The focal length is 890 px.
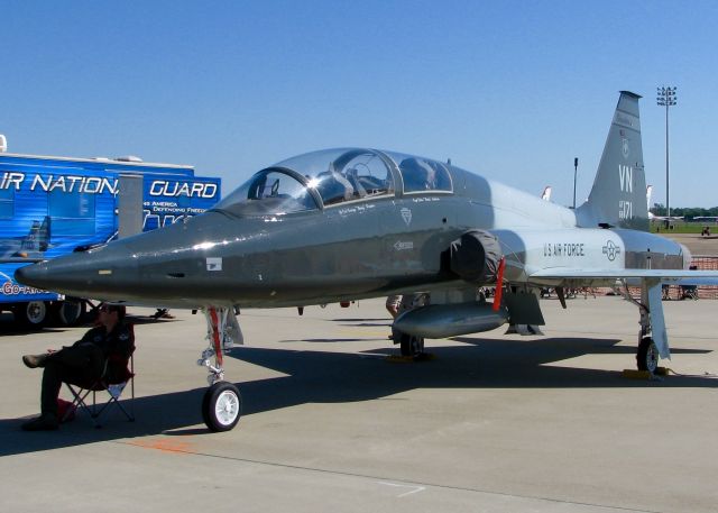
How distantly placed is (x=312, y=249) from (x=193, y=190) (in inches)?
508

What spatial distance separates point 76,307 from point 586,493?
50.2ft

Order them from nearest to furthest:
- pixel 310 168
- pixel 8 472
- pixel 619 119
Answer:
pixel 8 472
pixel 310 168
pixel 619 119

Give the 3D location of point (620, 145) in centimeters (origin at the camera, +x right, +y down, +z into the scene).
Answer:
(470, -199, 1589)

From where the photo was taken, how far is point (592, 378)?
38.8 ft

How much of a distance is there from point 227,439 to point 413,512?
2759 mm

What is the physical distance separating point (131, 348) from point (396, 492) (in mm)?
3599

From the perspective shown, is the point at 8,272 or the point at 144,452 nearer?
the point at 144,452

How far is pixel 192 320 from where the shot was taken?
21047 mm

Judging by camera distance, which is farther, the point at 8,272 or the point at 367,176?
the point at 8,272

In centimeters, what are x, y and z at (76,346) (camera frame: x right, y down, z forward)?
(-268, 85, 843)

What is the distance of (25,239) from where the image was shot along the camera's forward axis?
17.7 meters

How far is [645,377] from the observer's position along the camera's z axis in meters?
11.8

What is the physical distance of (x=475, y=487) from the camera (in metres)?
6.30

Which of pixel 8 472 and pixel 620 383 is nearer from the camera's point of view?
pixel 8 472

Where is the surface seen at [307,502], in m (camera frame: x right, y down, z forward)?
(-0.34, 1.65, 5.94)

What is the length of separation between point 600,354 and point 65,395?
8643mm

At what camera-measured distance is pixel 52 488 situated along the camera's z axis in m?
6.31

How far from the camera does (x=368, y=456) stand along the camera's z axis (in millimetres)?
7336

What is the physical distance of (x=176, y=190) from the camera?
20.8m

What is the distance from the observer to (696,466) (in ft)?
22.8

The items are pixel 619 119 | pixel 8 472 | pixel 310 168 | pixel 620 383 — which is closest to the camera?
pixel 8 472

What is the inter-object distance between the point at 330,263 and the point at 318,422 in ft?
5.29
